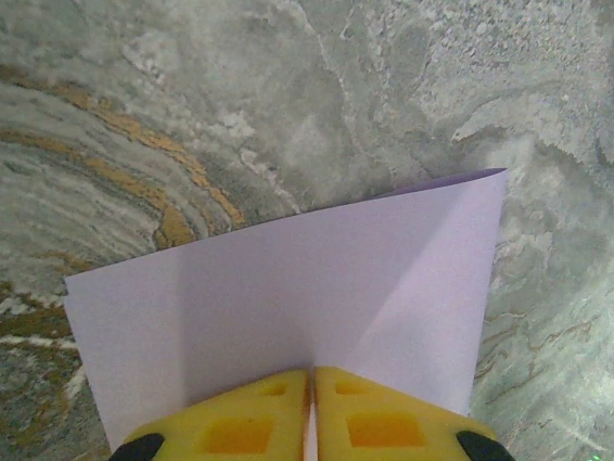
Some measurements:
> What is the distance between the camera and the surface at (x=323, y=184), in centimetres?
8.0
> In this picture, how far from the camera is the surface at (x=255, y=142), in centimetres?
6.9
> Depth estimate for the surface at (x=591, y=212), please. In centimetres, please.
16.1
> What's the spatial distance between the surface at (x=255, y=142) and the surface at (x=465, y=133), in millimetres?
57
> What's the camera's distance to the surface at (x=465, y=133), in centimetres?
10.2
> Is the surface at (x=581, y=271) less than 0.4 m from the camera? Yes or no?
Yes
